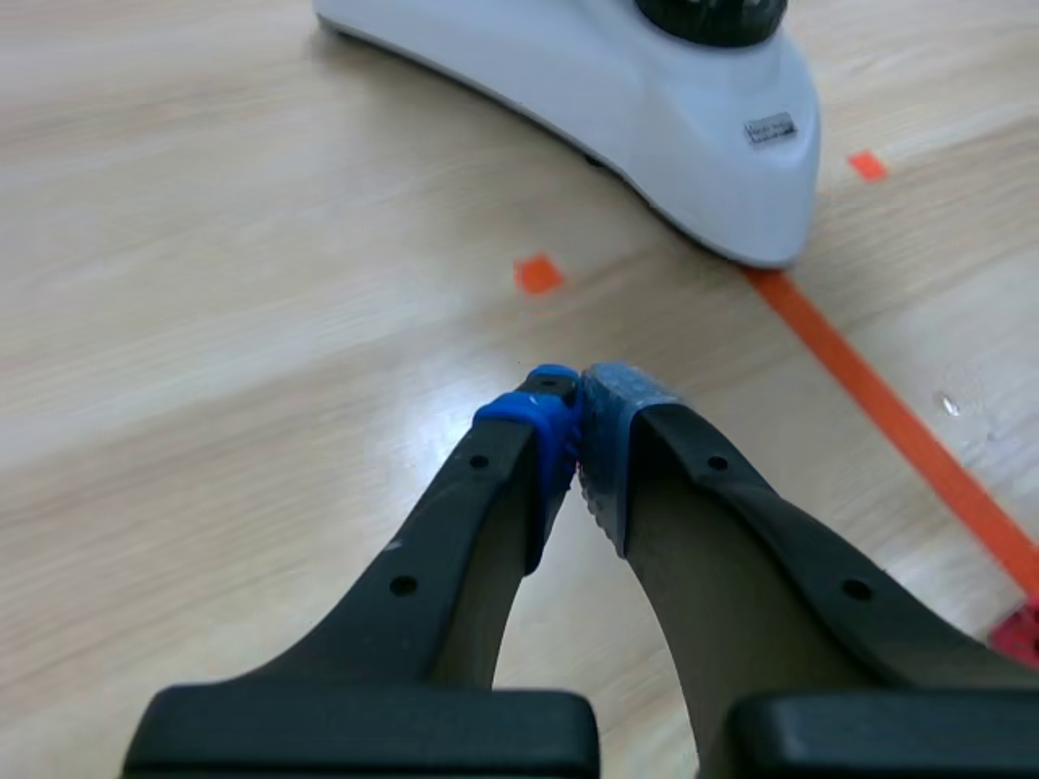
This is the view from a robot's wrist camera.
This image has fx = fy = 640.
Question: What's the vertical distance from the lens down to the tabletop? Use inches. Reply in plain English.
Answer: It's 8.3in up.

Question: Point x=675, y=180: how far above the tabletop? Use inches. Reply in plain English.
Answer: Its height is 1.3in.

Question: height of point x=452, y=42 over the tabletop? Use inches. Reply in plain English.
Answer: It's 1.2in up.

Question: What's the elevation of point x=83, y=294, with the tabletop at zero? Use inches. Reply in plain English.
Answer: Its height is 0.0in.

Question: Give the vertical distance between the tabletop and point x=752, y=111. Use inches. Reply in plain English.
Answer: Its height is 2.3in.

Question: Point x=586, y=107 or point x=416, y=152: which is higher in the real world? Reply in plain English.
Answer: It's point x=586, y=107.

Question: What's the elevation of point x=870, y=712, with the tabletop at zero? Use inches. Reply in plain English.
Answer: It's 6.5in up.

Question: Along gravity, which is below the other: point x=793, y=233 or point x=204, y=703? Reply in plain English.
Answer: Point x=793, y=233 is lower.

